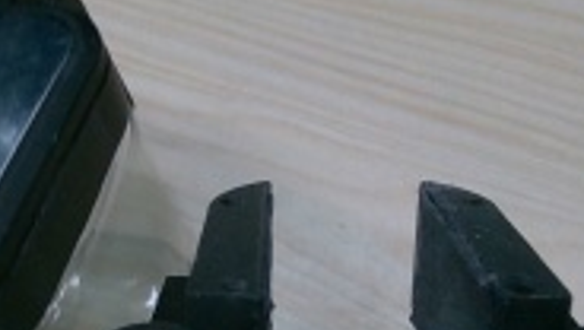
Point (x=401, y=242) lies at roughly 195 millimetres from the camera.
The image puts point (x=245, y=46) at a depth of 256 millimetres.
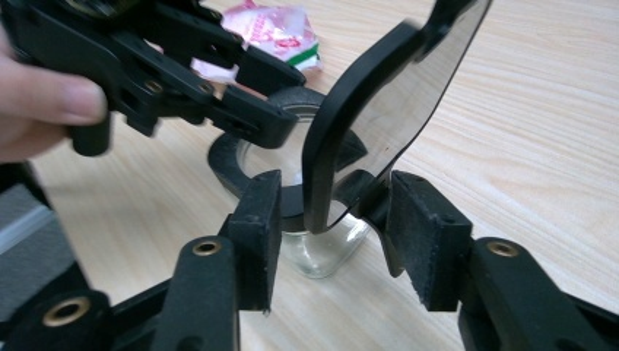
Point (x=316, y=290) lies at roughly 195 millimetres from the camera.
The image puts point (x=97, y=244) at a depth of 245 millimetres.
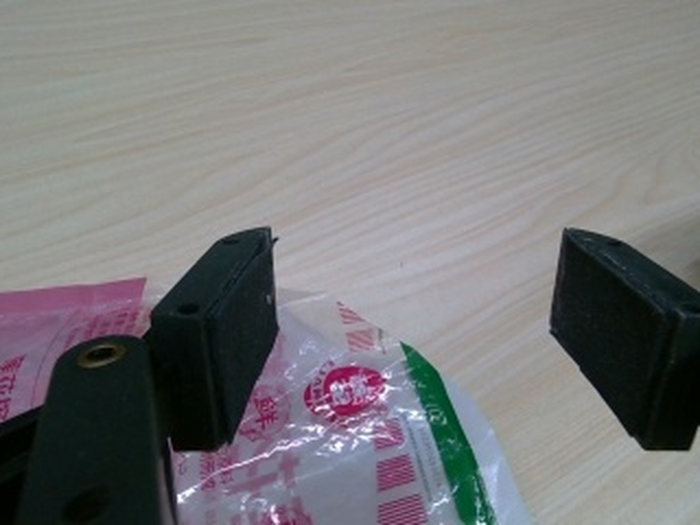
Point (x=655, y=178) lies at roughly 305 millimetres from the camera.
The image puts point (x=683, y=283) at a depth of 77 millimetres.
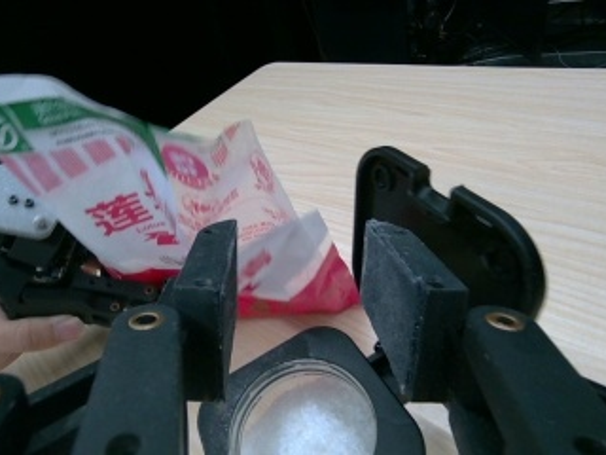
Point (x=527, y=27) lies at roughly 1485 millimetres from the camera.
The image puts point (x=525, y=234) at a depth of 98 millimetres.
